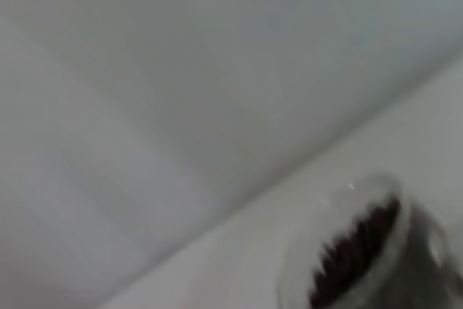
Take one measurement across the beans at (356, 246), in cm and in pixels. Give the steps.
Actual size ~ 6.5 cm
Opposite edges: (308, 300), (398, 201)
Size in the image = sqrt((398 - 308)**2 + (300 - 201)**2) = 134 px
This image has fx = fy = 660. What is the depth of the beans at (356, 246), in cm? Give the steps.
Distance from the camera = focal length * actual size / size in the image = 660 * 6.5 / 134 = 32.0 cm
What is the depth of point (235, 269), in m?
0.613
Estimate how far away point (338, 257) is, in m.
0.330
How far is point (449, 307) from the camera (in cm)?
28.9
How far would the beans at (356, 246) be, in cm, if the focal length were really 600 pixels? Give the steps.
Distance from the camera = focal length * actual size / size in the image = 600 * 6.5 / 134 = 29.1 cm
